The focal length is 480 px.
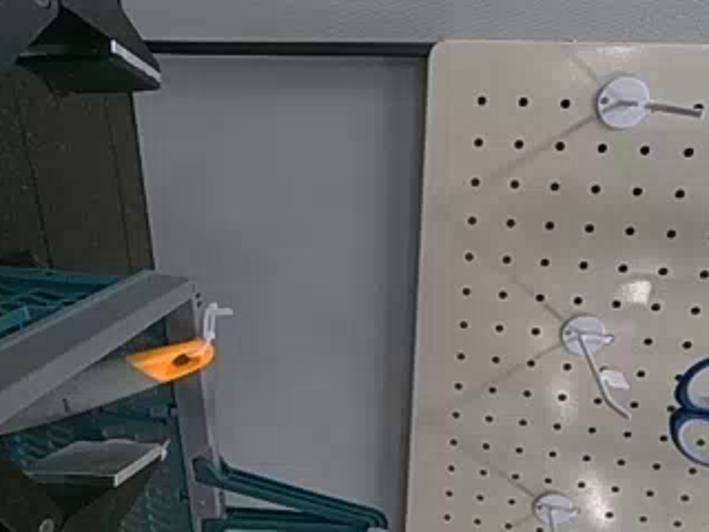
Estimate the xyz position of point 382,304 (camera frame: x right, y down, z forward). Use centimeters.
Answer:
(2.6, 3.5, 43.2)

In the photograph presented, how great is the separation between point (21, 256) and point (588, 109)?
40.9 cm

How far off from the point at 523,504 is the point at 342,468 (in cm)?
18.3

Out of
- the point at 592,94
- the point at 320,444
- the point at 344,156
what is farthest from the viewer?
the point at 320,444

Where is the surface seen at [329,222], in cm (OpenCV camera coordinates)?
(-2.1, -3.7, 42.2)

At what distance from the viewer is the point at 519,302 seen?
1.220 feet

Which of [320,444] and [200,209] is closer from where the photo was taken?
[200,209]

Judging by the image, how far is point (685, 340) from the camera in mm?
349

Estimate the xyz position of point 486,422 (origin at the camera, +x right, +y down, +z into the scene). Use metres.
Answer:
(0.116, 0.137, 0.411)

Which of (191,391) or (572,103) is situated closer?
(191,391)

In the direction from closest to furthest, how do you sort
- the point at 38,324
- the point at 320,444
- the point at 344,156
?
the point at 38,324 < the point at 344,156 < the point at 320,444

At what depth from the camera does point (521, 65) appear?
32.3 cm

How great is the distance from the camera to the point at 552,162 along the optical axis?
0.336 metres

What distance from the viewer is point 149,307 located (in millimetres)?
232

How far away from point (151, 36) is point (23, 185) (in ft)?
0.500

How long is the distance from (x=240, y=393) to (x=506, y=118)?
1.193ft

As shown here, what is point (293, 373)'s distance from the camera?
0.476 meters

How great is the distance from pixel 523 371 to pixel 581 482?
12.3cm

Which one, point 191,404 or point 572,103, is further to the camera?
point 572,103

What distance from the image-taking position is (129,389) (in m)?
0.259

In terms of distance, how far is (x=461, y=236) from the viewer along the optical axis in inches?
14.47

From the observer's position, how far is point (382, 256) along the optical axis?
0.418 m

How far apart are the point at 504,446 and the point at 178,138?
395mm
